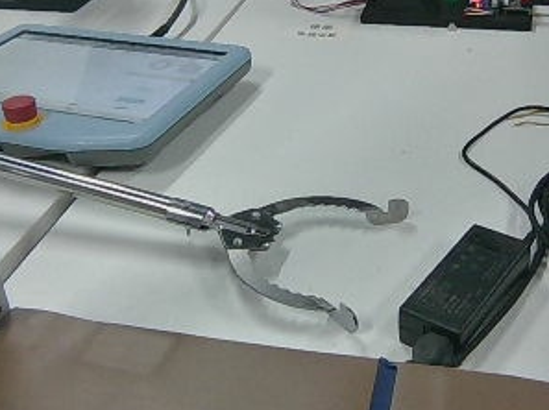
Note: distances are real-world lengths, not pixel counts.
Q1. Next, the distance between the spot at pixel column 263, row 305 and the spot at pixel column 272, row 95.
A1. 31.6 cm

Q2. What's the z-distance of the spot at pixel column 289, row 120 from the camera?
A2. 81.3 cm

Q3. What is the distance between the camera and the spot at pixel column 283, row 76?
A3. 89.3 cm

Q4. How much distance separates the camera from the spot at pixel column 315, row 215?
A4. 68.4 cm

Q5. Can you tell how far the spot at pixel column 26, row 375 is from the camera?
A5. 45.6 cm

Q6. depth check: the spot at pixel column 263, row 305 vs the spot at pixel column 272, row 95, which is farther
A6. the spot at pixel column 272, row 95

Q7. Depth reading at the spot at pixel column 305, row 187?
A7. 71.8 cm

